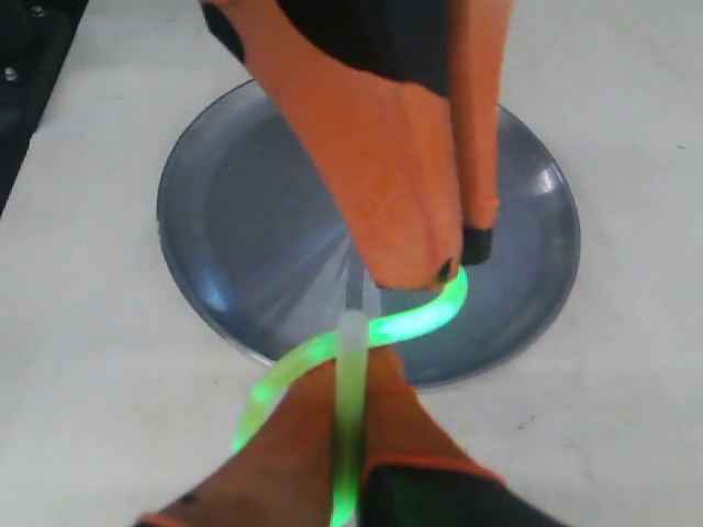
1. How far is the shiny steel plate seen at (220, 220) to the spot at (368, 376)? Report lengths in mm. Leave out the unit.
261
2. Checking: how far is the stick seen at (352, 384) from my camera right now? Report lengths in mm. Leave out the unit.
92
3. For this image, determine the depth of the shiny steel plate seen at (220, 220). Report lengths in mm. Leave out the unit.
341
